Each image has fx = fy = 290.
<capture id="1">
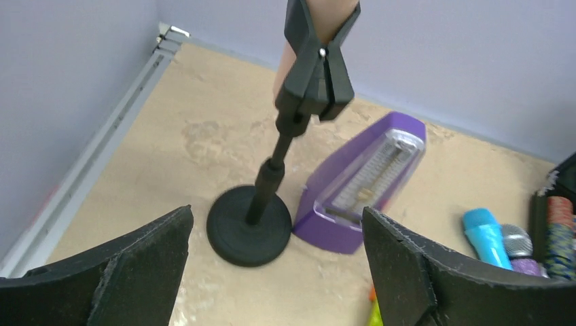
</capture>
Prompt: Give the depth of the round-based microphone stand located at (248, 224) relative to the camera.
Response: roughly 36.7 cm

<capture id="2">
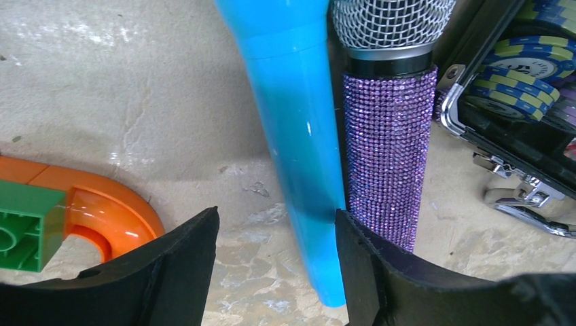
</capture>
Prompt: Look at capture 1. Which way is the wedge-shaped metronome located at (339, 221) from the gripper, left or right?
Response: right

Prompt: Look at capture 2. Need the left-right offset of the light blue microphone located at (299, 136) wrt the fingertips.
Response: right: 1.1 cm

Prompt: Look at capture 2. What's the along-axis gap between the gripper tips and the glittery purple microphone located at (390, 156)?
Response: roughly 1.3 cm

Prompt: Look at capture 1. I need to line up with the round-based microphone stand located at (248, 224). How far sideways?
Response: left: 4.7 cm

